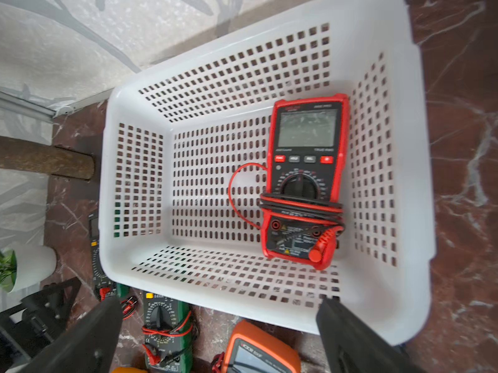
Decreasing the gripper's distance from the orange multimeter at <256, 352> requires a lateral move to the right.
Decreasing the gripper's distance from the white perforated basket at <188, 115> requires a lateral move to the left.
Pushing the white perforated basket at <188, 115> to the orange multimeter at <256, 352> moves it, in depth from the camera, closer
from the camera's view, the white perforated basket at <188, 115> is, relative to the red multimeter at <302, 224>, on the left.
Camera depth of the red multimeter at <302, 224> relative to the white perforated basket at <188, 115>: closer.
